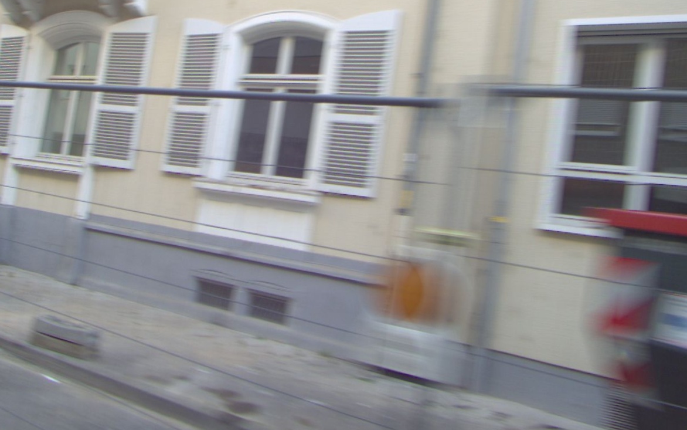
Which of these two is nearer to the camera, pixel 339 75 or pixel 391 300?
pixel 391 300

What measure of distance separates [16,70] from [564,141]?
873 centimetres

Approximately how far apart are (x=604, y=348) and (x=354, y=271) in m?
2.58

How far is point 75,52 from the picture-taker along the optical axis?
9965mm

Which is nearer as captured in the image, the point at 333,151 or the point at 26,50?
the point at 333,151

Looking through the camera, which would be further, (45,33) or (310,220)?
(45,33)

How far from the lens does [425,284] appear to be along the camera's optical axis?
653 centimetres

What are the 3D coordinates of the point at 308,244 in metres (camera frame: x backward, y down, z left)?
(-7.17, 0.36, 0.46)

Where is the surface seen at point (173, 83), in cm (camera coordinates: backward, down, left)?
(-821, -187, 249)

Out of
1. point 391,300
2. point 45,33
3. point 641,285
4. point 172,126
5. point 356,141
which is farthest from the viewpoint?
point 45,33

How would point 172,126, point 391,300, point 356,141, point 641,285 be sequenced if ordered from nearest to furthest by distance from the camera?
point 641,285 → point 391,300 → point 356,141 → point 172,126

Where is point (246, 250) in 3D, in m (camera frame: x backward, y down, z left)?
(-7.43, 0.45, 1.27)

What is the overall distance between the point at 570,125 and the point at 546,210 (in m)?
0.96

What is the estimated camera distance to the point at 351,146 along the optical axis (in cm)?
706

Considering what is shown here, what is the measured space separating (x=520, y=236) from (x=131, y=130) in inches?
221

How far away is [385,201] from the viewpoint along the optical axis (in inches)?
271

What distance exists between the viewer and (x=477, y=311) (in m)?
6.44

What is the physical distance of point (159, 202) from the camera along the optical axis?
321 inches

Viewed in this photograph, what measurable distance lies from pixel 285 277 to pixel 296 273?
173 millimetres

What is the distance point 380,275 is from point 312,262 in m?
0.86

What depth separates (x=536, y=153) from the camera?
21.2 feet

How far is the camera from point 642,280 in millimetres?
2753

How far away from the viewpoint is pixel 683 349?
264 cm
